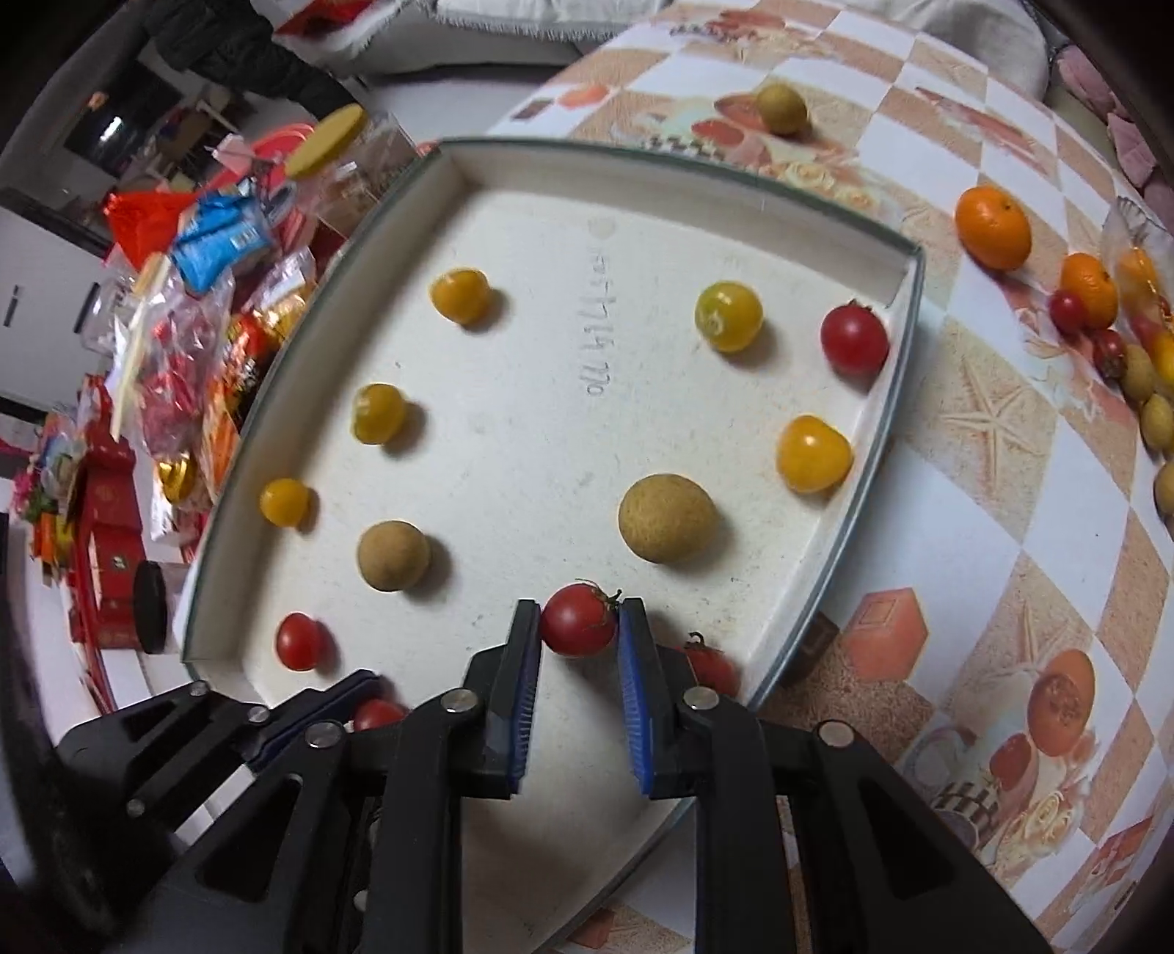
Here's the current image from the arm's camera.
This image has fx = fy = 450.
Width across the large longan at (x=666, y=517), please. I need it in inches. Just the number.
1.0
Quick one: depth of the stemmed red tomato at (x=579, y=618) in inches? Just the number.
4.4
